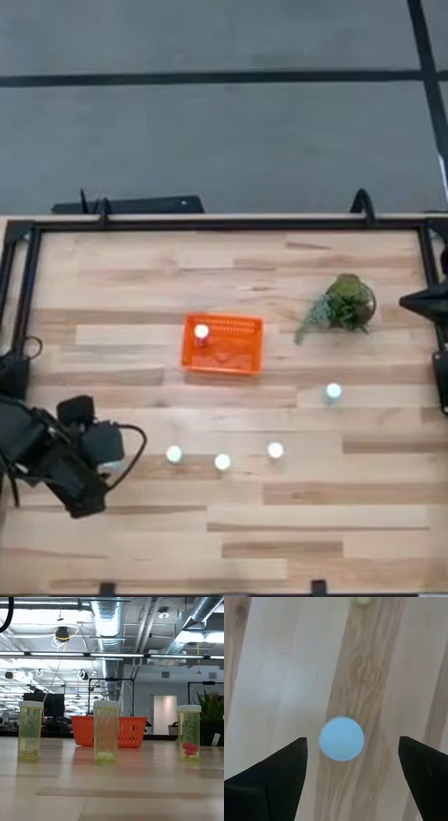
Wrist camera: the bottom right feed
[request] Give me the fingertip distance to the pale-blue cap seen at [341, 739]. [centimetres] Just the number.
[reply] 1.5
